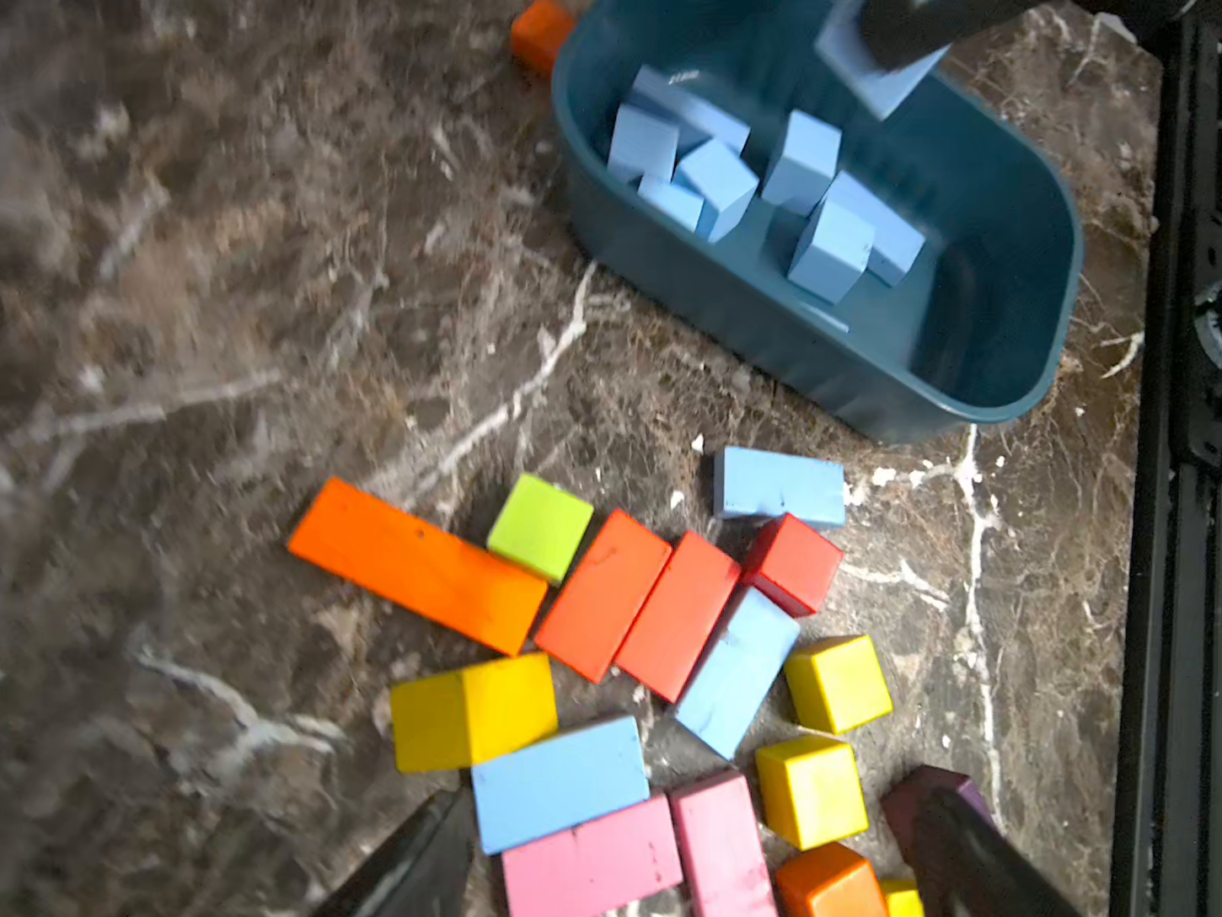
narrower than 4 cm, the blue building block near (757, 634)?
Yes

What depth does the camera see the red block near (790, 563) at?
23.4 cm

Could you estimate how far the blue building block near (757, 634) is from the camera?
23.7 cm

